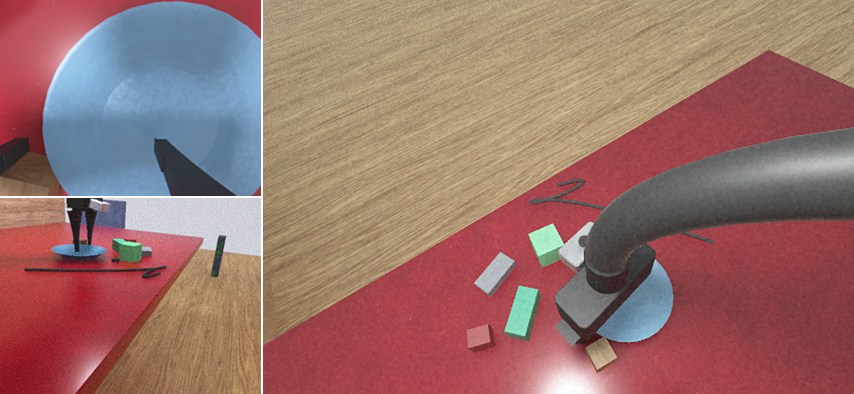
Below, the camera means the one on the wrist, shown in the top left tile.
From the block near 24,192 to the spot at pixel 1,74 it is 8cm.
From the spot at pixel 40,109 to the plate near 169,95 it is 10cm.
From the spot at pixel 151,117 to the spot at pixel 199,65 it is 5cm.
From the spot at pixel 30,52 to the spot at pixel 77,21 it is 4cm.
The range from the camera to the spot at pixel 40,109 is 13cm.
